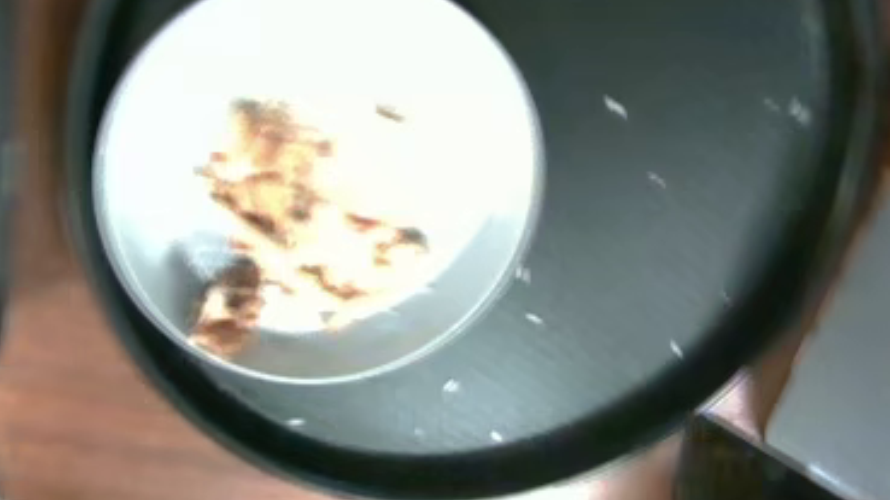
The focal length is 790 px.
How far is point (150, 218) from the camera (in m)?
0.343
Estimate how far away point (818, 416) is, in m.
0.405
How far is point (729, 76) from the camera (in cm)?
36.0
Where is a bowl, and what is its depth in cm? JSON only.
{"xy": [334, 39], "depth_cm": 32.7}
